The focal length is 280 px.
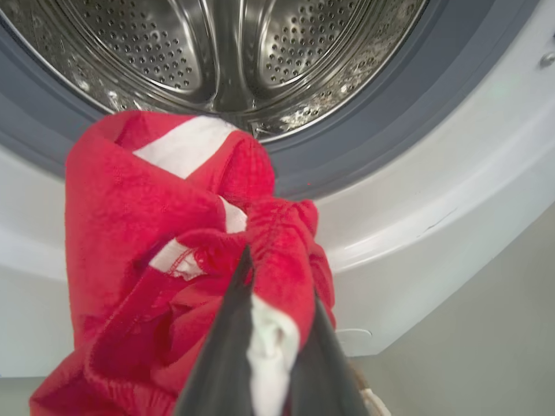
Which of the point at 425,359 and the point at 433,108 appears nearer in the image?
the point at 433,108

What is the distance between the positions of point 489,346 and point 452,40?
0.61 meters

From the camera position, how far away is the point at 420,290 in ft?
0.97

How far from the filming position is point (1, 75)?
16.2 centimetres

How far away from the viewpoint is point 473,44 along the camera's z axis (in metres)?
0.15

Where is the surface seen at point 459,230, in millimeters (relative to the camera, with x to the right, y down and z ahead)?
(151, 19, 230)

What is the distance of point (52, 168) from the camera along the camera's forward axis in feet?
0.53

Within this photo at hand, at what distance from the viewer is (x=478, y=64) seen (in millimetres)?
156

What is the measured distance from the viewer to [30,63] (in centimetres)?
19.7

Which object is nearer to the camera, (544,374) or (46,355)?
(46,355)

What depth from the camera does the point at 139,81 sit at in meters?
0.48

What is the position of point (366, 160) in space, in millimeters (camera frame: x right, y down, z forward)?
(60, -31, 189)

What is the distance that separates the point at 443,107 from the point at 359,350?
0.36 m

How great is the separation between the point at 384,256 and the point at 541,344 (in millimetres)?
616

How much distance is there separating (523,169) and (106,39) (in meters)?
0.56

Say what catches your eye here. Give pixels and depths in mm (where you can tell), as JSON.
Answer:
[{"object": "clothes", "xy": [161, 231]}, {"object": "steel drum", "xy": [212, 51], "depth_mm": 461}]

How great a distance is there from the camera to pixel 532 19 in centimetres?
14.6

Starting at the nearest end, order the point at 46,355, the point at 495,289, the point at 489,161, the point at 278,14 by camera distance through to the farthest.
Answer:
the point at 489,161 < the point at 46,355 < the point at 278,14 < the point at 495,289
